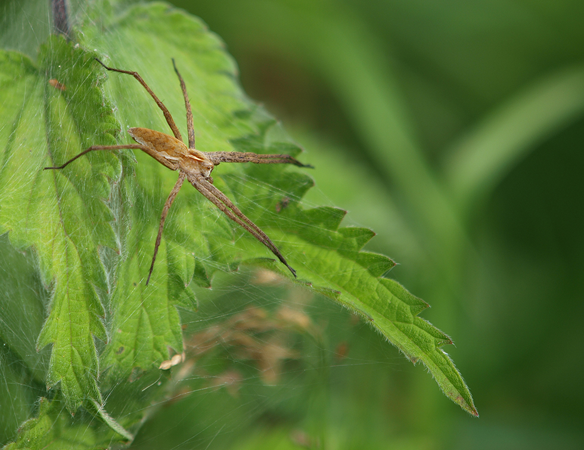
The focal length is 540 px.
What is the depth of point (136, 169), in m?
0.071
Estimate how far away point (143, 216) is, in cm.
6.9
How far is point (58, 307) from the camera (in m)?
0.061
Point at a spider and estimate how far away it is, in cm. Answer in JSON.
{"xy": [192, 165], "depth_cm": 7.5}
